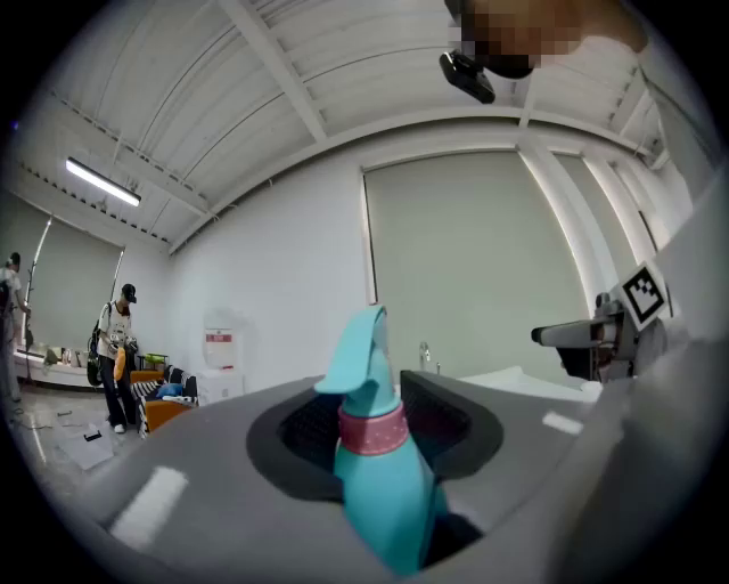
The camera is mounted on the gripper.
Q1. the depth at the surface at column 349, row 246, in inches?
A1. 41.7

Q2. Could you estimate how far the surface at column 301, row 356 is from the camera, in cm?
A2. 97.7

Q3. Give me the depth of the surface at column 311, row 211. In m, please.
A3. 1.249

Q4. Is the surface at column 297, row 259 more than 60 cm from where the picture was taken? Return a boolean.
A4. true

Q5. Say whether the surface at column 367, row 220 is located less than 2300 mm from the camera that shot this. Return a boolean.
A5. true

